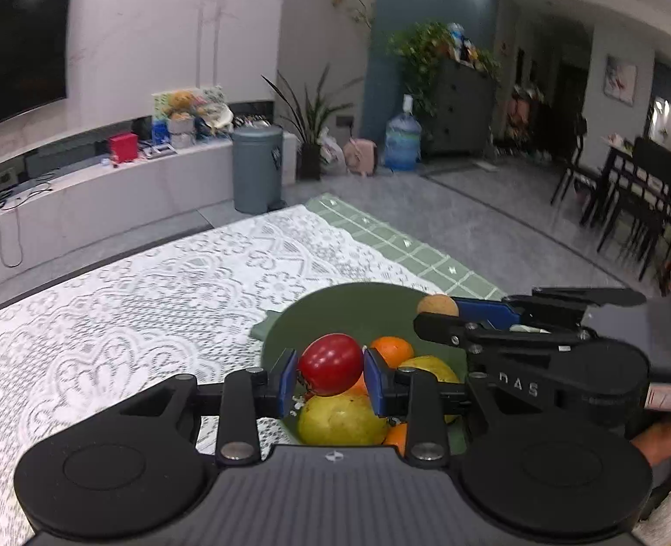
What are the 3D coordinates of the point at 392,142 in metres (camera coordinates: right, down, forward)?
(0.430, -0.980, 2.273)

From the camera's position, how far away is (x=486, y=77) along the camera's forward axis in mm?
2620

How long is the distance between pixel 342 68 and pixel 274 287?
6.883 ft

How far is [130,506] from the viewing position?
0.120ft

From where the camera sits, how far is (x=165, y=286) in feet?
1.349

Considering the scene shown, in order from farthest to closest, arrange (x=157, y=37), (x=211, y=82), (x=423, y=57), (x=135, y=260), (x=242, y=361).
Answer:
(x=423, y=57)
(x=211, y=82)
(x=157, y=37)
(x=135, y=260)
(x=242, y=361)

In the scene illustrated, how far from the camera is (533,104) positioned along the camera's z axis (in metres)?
3.936

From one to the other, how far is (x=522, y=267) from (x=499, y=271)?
177mm

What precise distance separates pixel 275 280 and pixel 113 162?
54.37 inches

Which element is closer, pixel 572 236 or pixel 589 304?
pixel 589 304

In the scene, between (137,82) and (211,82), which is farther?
(211,82)

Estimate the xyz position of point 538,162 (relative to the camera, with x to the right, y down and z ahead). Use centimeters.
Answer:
(310.5, -170.2, 406.2)

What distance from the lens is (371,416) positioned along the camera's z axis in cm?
22.5

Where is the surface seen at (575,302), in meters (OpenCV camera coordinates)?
(0.145, 0.017, 0.156)

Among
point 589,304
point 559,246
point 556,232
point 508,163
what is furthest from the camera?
point 508,163

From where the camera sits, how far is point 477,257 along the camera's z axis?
4.655 feet

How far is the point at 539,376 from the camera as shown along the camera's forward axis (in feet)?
0.339

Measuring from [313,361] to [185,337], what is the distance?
0.258 metres

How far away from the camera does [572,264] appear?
58.94 inches

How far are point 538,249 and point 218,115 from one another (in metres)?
1.919

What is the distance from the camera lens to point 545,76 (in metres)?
3.798

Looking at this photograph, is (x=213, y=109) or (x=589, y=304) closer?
(x=589, y=304)

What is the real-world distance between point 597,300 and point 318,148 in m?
1.949
